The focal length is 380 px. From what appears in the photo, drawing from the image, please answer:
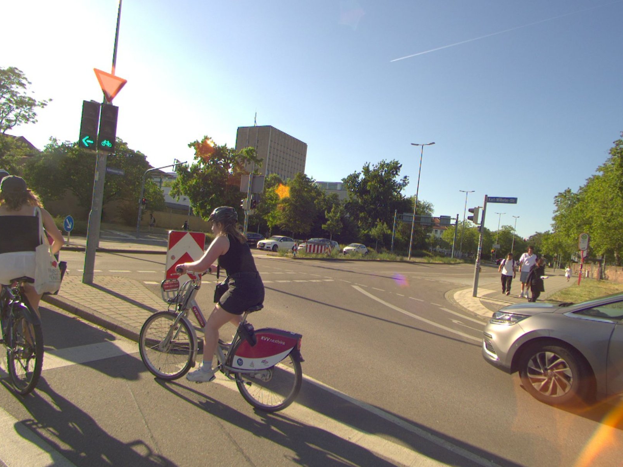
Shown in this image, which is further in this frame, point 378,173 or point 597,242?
point 378,173

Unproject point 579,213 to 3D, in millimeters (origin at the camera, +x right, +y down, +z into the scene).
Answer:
(37876, -2712, 52990)

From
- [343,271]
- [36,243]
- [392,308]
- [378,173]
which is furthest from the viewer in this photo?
[378,173]

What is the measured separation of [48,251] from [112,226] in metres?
40.4

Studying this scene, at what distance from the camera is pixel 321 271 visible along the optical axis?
55.2 feet

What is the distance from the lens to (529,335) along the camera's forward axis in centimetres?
464

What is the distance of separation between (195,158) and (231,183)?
8.92 metres

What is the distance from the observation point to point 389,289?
12969mm

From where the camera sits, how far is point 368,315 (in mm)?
8509

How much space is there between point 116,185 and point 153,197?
6.57 metres

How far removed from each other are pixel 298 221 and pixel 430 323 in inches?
2228

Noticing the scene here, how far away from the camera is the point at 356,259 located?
29.6 m

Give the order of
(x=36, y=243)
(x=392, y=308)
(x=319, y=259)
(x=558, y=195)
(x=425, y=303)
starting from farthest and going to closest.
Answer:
(x=558, y=195) > (x=319, y=259) > (x=425, y=303) > (x=392, y=308) > (x=36, y=243)

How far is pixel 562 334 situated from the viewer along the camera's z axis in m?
4.34

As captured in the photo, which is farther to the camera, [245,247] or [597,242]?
[597,242]

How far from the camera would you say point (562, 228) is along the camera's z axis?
56948mm

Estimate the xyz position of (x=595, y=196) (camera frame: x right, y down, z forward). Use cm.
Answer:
(3676, -460, 4857)

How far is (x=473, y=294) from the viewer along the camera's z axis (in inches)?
542

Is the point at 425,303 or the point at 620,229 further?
the point at 620,229

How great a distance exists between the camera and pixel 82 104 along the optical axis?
6.86 m

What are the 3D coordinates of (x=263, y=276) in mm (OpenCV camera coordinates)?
(-417, 362, 3341)

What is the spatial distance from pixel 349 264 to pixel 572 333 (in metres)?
19.5

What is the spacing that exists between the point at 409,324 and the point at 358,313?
113cm
